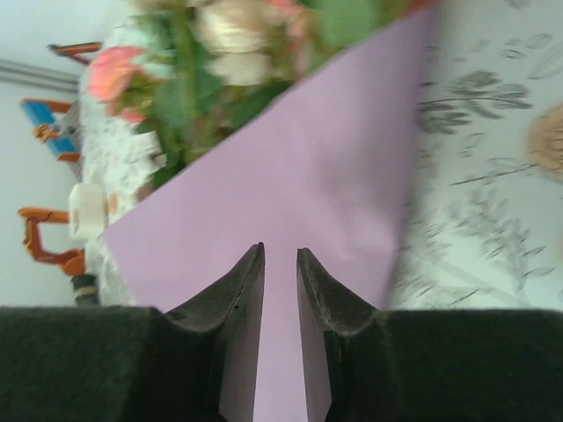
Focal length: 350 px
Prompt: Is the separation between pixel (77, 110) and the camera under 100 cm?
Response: yes

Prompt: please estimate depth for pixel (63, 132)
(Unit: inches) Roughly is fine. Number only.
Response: 30

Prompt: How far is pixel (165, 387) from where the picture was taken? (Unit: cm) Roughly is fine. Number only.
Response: 4

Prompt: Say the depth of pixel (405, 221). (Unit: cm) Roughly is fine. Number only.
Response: 17

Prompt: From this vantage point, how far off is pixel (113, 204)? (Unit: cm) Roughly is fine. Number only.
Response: 56

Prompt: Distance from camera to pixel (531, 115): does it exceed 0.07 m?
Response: yes

